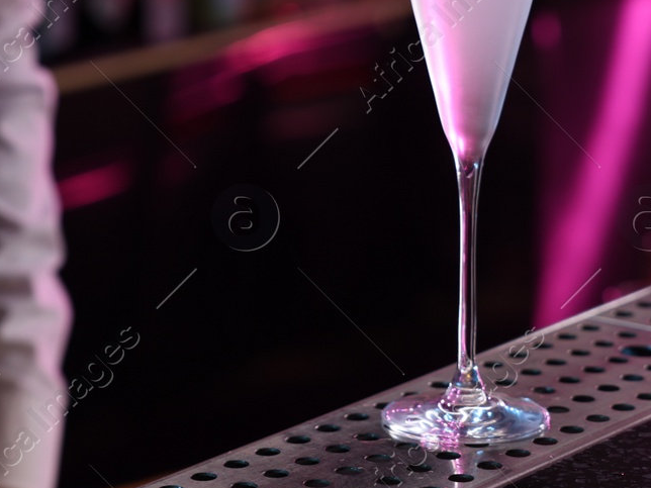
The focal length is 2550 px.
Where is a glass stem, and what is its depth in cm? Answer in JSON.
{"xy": [469, 373], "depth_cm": 97.6}
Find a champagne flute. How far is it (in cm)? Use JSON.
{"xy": [472, 53], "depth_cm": 97.1}
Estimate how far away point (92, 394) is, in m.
1.817
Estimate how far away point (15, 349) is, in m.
1.353
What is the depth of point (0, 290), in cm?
136.4
